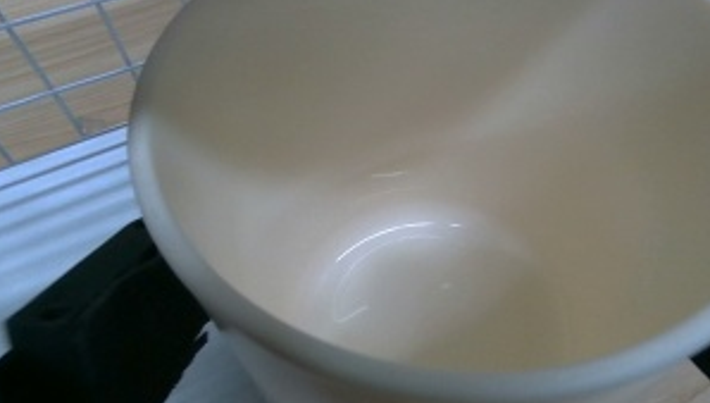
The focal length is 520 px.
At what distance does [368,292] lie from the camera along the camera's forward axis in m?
0.126

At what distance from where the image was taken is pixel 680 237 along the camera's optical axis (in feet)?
0.256

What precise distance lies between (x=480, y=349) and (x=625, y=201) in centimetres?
4.4

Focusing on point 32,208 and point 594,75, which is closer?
point 594,75

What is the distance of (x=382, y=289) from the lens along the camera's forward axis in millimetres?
126

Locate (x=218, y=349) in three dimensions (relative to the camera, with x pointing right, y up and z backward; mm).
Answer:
(-36, -39, -138)

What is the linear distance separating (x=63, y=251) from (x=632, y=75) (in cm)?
15.8

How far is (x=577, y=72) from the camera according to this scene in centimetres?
9.5

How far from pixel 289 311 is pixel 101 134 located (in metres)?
0.113

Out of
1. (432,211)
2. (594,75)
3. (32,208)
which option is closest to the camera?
(594,75)

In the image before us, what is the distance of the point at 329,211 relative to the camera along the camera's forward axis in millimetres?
126

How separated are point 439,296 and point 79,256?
0.355 feet

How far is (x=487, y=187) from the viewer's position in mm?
127

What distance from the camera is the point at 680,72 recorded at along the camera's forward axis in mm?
79

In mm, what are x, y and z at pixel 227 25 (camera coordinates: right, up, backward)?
(-20, 28, -82)

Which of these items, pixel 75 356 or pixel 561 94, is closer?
pixel 75 356

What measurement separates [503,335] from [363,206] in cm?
4.6

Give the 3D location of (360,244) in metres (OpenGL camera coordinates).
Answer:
(0.002, -0.011, -0.134)

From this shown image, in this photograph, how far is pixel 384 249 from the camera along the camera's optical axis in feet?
0.437

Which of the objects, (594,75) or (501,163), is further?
(501,163)

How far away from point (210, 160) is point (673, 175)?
2.96 inches

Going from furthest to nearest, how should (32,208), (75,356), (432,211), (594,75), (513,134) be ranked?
(32,208), (432,211), (513,134), (594,75), (75,356)

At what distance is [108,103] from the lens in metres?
0.218
